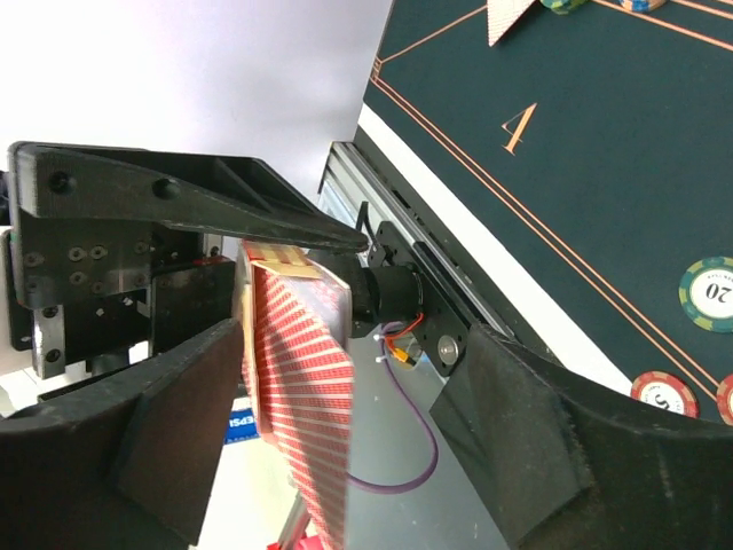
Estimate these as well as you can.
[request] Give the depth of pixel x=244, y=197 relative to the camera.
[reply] roughly 0.197 m
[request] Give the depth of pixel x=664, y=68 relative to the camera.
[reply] roughly 0.278 m
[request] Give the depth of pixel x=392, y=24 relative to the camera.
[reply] roughly 0.540 m
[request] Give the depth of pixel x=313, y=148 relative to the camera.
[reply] roughly 0.688 m
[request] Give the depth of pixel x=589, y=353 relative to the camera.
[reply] roughly 0.331 m
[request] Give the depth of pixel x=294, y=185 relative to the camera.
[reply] roughly 0.718 m
